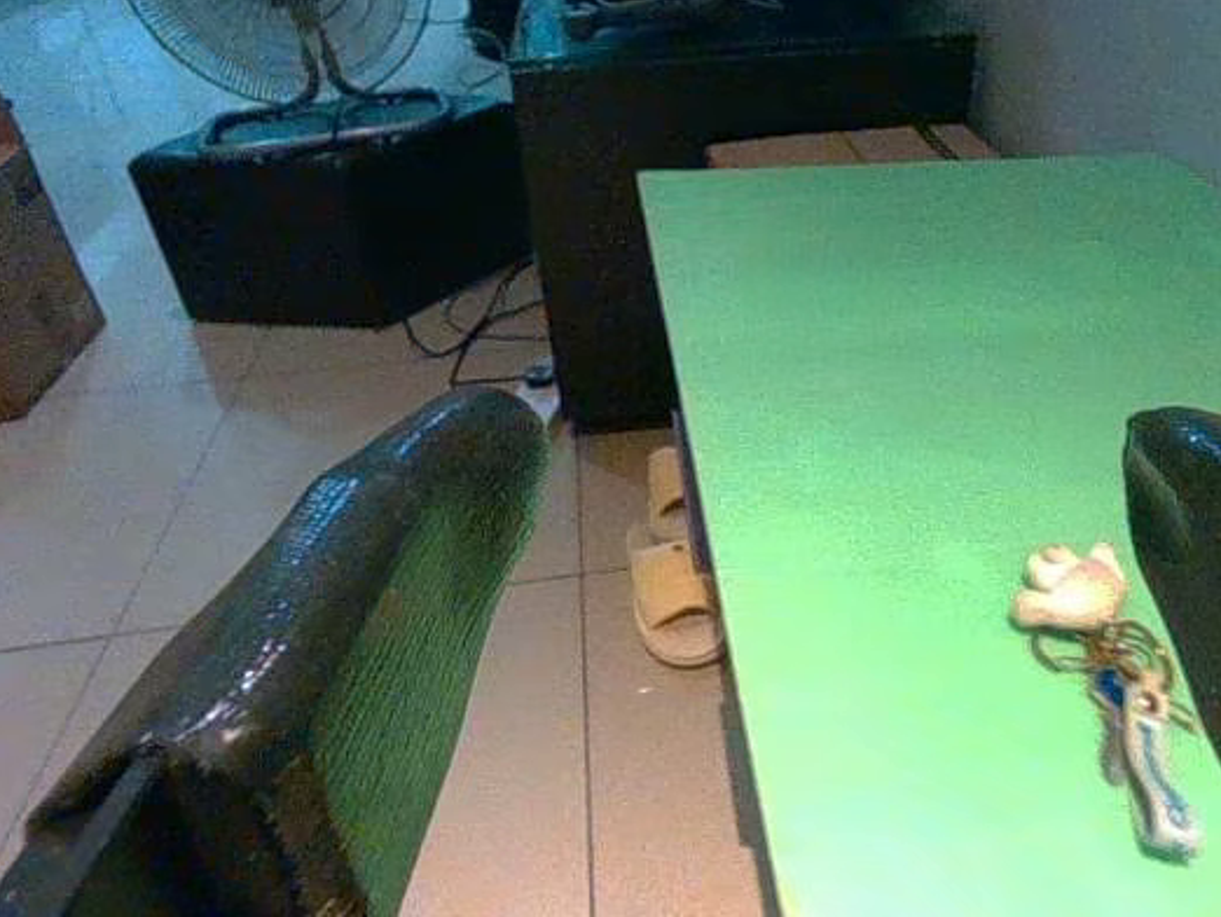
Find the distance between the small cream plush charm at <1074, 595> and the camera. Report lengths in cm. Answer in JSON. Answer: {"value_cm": 37.0}
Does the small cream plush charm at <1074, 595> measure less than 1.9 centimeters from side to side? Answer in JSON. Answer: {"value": false}
